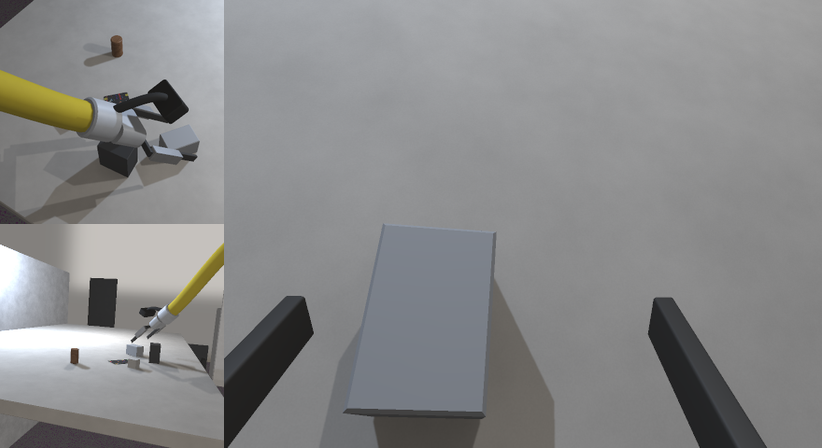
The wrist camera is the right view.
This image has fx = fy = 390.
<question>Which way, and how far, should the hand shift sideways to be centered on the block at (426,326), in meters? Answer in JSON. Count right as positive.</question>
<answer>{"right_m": -0.020}</answer>
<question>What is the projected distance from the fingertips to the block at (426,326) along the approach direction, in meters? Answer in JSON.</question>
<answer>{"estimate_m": 0.016}</answer>
